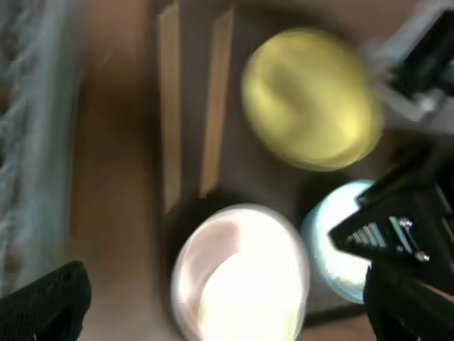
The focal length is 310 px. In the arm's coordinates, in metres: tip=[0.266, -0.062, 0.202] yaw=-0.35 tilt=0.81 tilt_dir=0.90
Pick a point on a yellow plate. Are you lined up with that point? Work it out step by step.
Yellow plate: at (307, 99)
Where the gripper would land if lowered straight down: (149, 270)
Offset right in the image ≈ 0.183 m
Offset up in the image ≈ 0.211 m
Image right, in the arm's axes = (cos(yaw), sin(yaw)) = (cos(-0.35), sin(-0.35)) = (0.939, -0.343)
Image up, in the arm's axes = (-sin(yaw), cos(yaw)) = (0.343, 0.939)
Move = offset right × image right + offset up × image up = 0.183 × (0.939, -0.343) + 0.211 × (0.343, 0.939) = (0.244, 0.135) m
Goal = tip + move = (0.266, -0.062) + (0.244, 0.135) = (0.510, 0.073) m
Distance to move = √(0.244² + 0.135²) = 0.279 m
Lined up (within 0.02 m)? 0.279 ≥ 0.02, so no
